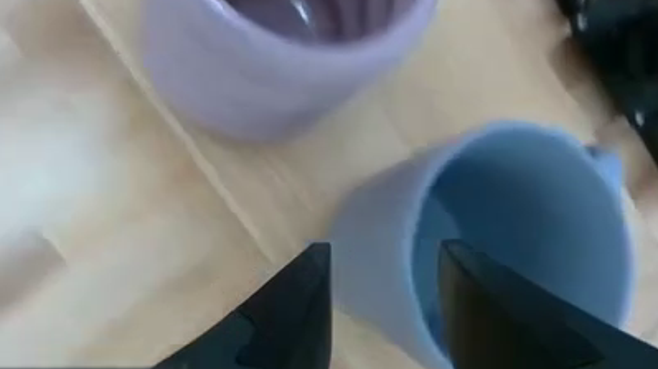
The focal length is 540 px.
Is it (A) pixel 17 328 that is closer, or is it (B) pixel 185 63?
(B) pixel 185 63

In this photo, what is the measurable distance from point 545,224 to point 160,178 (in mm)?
254

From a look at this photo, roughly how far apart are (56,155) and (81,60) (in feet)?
0.215

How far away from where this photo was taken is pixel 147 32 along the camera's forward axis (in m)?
0.189

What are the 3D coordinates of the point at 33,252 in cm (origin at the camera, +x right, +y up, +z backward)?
(-18.4, -4.3, -33.4)

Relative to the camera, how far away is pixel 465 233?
0.254m

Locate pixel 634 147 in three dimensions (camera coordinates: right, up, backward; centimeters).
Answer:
(30.2, 3.7, -52.2)

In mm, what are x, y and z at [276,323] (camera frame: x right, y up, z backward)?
(-7, -18, -70)

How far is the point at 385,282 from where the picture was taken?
0.558ft

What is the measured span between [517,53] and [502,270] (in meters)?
0.233

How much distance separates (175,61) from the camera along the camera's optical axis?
0.571 feet

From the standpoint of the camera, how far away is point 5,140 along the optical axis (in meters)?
0.333

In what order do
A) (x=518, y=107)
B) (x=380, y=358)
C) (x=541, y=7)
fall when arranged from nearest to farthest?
(x=380, y=358)
(x=518, y=107)
(x=541, y=7)

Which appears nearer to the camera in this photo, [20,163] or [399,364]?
[399,364]

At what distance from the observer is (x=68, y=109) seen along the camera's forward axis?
1.140 feet

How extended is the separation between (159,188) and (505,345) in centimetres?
32.2

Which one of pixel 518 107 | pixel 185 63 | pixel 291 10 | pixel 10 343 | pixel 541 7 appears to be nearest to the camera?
pixel 185 63

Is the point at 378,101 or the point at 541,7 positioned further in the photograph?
the point at 541,7

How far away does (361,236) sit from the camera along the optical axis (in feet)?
0.648

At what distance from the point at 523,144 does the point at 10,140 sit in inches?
12.11

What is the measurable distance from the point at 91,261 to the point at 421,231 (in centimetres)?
21.9

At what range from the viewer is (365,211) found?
0.203 m

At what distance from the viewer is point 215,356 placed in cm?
6.2
